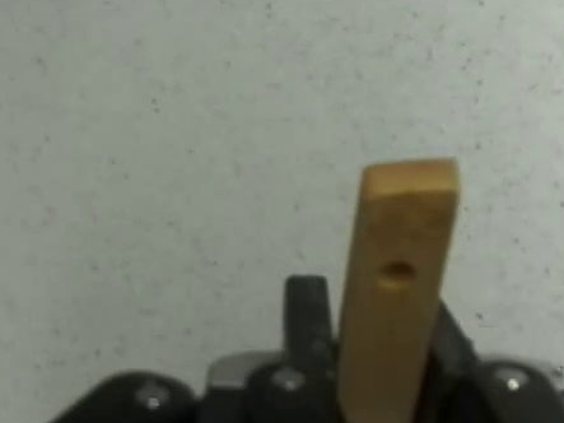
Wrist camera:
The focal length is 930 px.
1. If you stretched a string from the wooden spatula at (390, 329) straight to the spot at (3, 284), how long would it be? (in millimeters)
272 millimetres
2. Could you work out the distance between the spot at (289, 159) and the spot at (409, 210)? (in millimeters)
227 millimetres
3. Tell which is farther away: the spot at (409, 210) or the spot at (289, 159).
The spot at (289, 159)
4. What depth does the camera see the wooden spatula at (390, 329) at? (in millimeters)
131 millimetres
